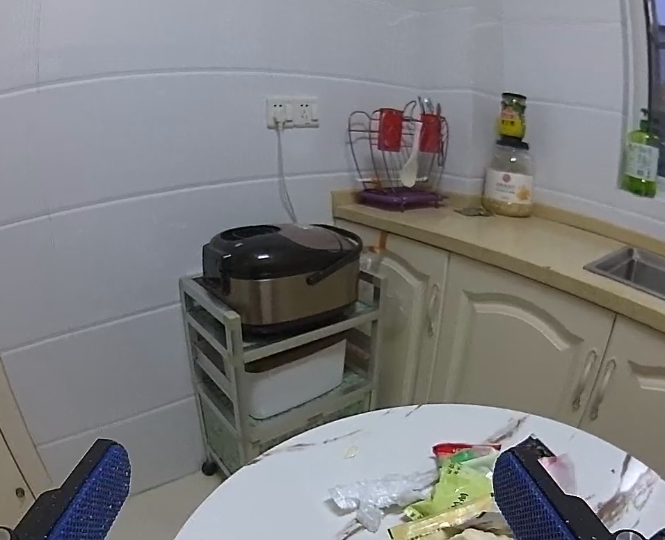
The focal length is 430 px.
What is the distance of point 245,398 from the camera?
93.5cm

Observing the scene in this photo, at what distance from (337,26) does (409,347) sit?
3.133ft

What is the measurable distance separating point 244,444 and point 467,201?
3.265ft

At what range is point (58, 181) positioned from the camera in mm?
825

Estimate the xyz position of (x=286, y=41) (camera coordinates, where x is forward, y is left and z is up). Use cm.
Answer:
(108.6, 11.5, 63.4)

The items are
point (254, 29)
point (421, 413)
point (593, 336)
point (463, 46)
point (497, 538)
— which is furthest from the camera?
point (463, 46)

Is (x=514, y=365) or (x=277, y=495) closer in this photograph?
(x=277, y=495)

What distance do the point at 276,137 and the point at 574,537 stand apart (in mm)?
1173

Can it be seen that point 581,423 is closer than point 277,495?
No

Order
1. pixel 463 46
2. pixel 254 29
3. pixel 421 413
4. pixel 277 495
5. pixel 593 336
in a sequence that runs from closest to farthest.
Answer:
1. pixel 277 495
2. pixel 421 413
3. pixel 593 336
4. pixel 254 29
5. pixel 463 46

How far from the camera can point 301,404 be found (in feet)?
3.50

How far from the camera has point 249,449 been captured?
0.98 meters

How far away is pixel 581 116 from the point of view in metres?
1.16

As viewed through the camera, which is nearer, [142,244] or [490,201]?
[142,244]

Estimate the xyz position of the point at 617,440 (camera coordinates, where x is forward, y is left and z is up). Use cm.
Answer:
(69.2, -57.8, -31.8)

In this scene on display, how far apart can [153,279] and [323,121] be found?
0.65 meters

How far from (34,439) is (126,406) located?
11.13 inches

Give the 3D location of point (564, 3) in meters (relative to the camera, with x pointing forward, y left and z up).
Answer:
(1.088, -0.762, 0.898)

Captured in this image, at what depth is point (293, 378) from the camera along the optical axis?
3.372 feet

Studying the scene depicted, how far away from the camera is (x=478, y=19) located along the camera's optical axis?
1.22 metres

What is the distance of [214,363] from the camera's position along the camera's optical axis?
98.7cm

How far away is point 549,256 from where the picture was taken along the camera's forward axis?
87.3 cm

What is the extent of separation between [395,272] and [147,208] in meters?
0.65
